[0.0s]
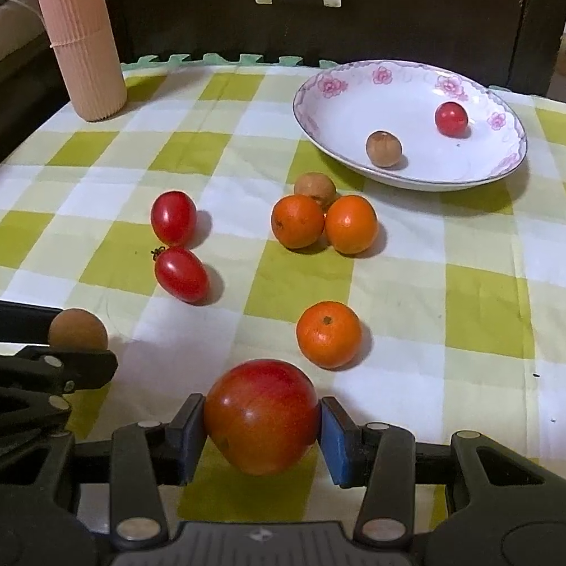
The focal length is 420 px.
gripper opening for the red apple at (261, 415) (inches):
1.4
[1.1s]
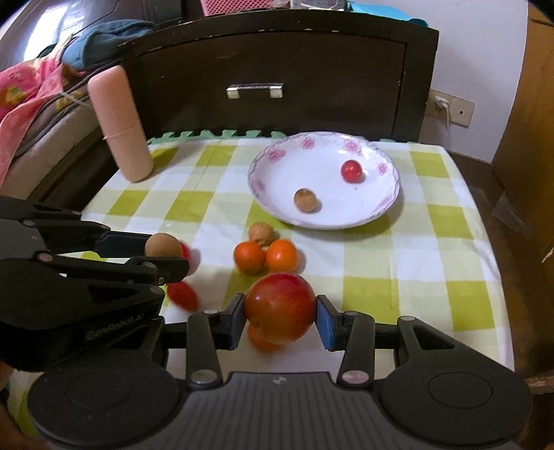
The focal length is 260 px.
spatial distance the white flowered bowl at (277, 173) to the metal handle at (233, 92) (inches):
6.8
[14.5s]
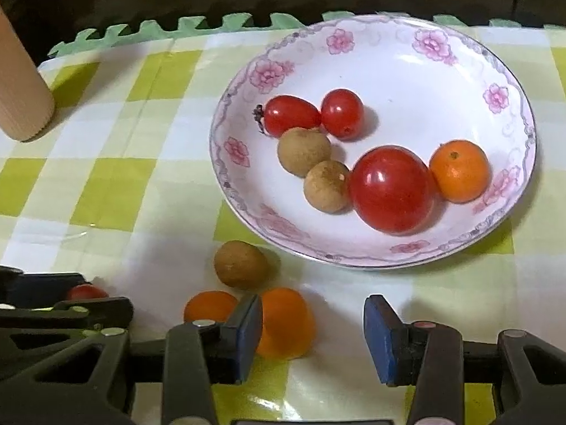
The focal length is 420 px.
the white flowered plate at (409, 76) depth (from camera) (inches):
10.5
